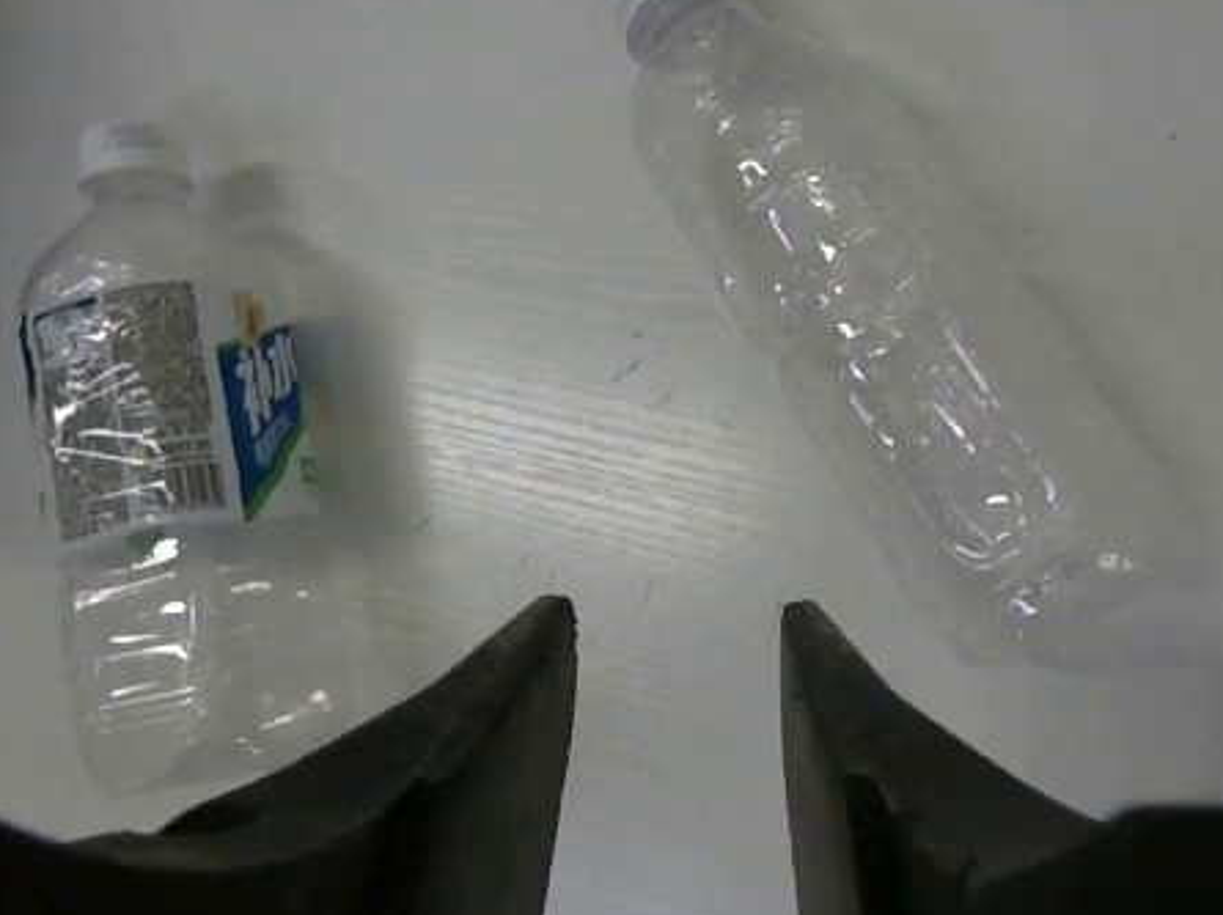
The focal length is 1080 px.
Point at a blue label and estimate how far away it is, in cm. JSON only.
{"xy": [262, 383], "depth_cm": 31.3}
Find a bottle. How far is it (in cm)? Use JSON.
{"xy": [158, 347], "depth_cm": 29.6}
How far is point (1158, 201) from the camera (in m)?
0.288
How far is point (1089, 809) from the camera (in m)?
0.285
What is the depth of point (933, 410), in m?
0.300
